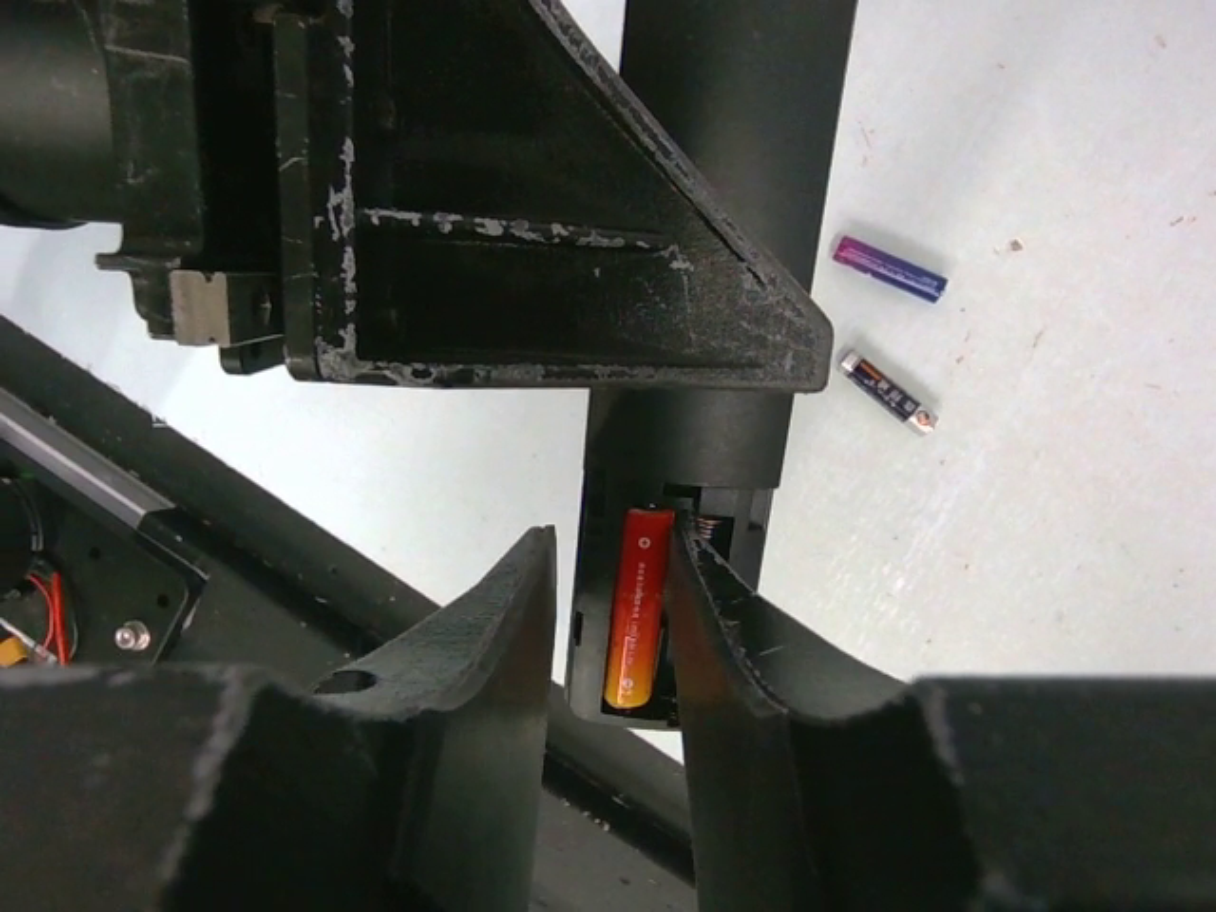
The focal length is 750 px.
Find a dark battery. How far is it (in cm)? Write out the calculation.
Location: (886, 390)
Edges: (842, 357), (932, 429)
Span in pixels = sqrt((932 - 842)^2 + (429 - 357)^2) = 115 px
True span ≈ 4.4 cm
Distance from the camera = focal length * true span / span in pixels = 750 * 4.4 / 115 = 28.7 cm
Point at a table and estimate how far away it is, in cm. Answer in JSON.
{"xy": [1064, 513], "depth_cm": 28.8}
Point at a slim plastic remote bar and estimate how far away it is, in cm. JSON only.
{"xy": [694, 447], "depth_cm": 13.8}
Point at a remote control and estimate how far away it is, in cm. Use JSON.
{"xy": [770, 114], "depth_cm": 12.4}
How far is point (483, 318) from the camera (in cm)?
12.2
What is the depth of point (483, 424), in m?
0.319
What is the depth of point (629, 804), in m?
0.328
